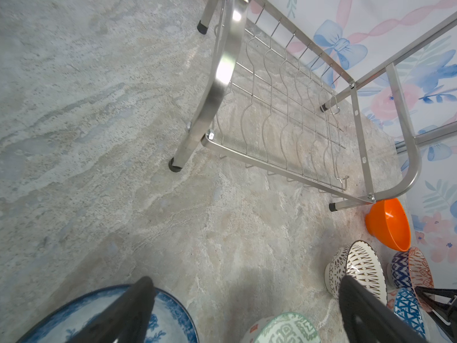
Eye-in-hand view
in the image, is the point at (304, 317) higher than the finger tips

Nope.

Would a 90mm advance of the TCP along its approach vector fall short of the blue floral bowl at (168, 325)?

Nope.

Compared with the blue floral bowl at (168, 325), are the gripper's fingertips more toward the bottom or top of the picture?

The gripper's fingertips are nearer the top of the picture than the blue floral bowl at (168, 325).

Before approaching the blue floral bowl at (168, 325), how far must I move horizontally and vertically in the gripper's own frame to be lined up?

The gripper should go 7.5cm to the left and 11.5cm down.

